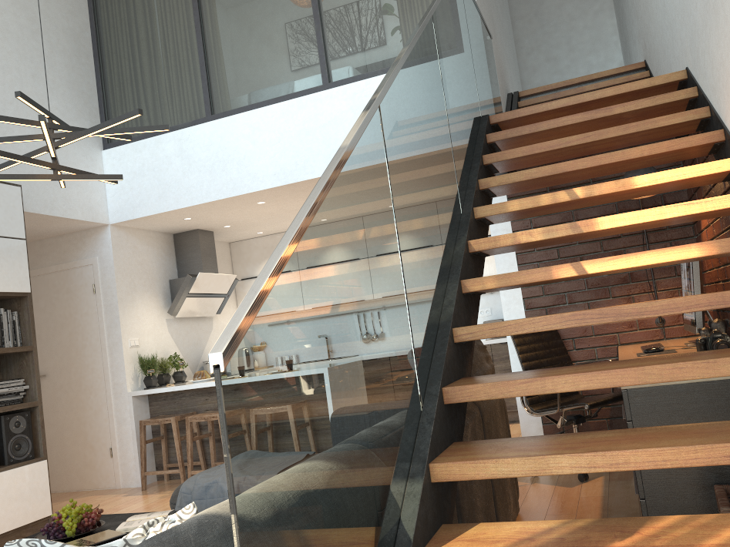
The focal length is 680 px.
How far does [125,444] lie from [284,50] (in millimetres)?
3760

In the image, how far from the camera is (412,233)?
2.21 meters

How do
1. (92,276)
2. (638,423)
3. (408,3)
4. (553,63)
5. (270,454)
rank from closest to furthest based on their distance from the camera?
1. (270,454)
2. (638,423)
3. (408,3)
4. (92,276)
5. (553,63)

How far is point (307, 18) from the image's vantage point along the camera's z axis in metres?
5.77

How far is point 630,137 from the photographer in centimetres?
344

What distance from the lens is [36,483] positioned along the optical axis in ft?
15.4

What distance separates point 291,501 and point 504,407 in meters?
2.75

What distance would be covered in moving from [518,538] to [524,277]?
1.08 metres

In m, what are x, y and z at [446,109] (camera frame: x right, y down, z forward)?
(0.37, -0.75, 3.11)

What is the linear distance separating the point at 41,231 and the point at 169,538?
577 cm

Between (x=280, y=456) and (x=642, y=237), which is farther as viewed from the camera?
(x=642, y=237)

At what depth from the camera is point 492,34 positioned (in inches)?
235

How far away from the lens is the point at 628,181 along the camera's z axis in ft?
9.42

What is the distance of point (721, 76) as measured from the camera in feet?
9.50

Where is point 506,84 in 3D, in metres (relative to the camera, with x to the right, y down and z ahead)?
(1.31, -1.75, 6.34)

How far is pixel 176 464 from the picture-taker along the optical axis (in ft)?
20.2

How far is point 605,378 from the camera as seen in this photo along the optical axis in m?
1.92

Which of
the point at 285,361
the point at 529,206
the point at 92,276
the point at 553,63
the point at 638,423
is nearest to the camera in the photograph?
the point at 285,361

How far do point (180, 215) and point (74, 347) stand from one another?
1.60 m

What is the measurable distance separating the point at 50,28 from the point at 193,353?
11.0 ft

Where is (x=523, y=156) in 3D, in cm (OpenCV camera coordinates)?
(82, -61, 352)

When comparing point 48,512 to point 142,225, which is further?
point 142,225

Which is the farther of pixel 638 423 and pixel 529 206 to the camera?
pixel 529 206
